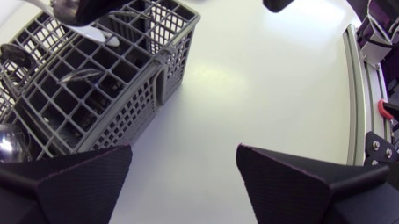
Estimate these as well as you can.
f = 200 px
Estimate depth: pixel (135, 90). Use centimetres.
14.9 cm

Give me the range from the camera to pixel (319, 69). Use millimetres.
302 mm

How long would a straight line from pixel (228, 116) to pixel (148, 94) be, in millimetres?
115 mm

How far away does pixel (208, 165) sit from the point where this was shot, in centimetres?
22.6 cm

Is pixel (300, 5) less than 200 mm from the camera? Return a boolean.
false

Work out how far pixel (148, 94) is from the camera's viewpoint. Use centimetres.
17.8 cm

